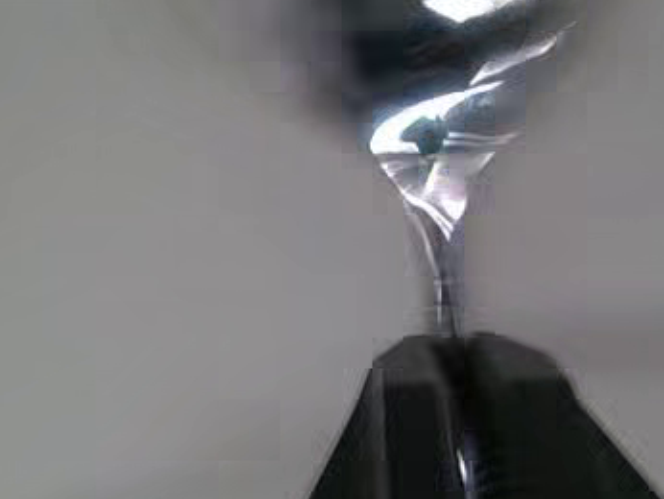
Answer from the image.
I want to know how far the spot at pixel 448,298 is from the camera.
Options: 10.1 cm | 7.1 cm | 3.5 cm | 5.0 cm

10.1 cm

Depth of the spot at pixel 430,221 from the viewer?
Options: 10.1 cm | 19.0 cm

10.1 cm

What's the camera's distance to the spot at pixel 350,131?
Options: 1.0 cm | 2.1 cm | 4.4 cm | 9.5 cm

9.5 cm

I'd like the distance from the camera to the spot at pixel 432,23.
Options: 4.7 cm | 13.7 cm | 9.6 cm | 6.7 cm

9.6 cm

